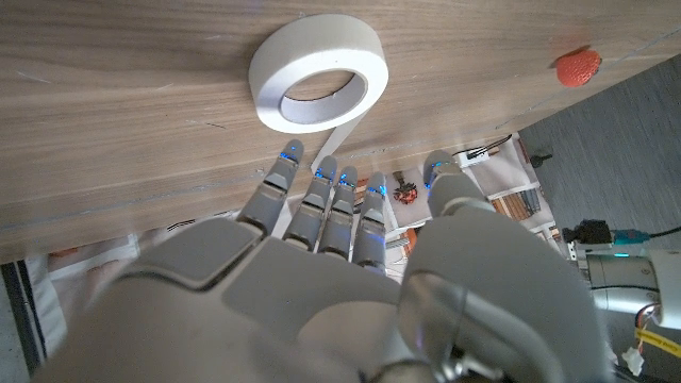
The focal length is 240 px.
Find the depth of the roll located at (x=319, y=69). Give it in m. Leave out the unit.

0.166

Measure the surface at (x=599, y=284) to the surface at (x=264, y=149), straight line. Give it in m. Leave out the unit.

0.429

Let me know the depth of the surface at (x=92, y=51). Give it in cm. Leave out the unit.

13.5

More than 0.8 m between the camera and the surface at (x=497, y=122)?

no

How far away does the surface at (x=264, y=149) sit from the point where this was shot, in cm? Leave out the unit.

33.1

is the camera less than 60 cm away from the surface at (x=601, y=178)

no

